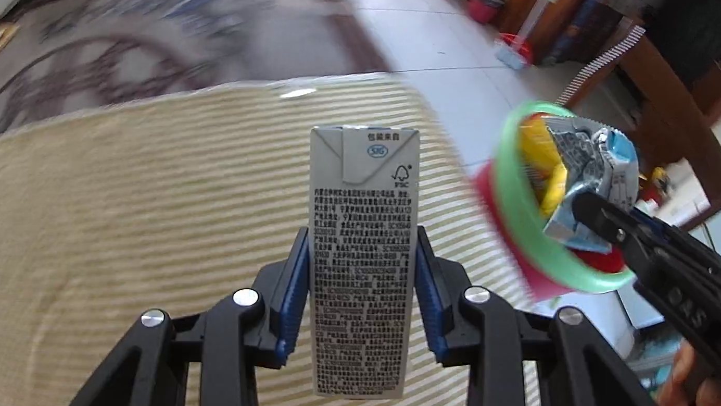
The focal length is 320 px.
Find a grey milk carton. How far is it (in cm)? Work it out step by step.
Position in the image: (363, 240)
Edge pixels: (311, 261), (414, 264)
Apparent span = sqrt((414 - 311)^2 + (264 - 261)^2) = 103 px
Actual span ≈ 3.2 cm
Depth = focal length * actual span / apparent span = 320 * 3.2 / 103 = 9.9 cm
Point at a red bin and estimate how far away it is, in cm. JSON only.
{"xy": [531, 203], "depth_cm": 26.1}
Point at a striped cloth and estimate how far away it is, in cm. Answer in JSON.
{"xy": [105, 224], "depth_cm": 20.6}
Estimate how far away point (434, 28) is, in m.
1.954
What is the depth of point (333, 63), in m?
0.380
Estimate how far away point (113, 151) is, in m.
0.243
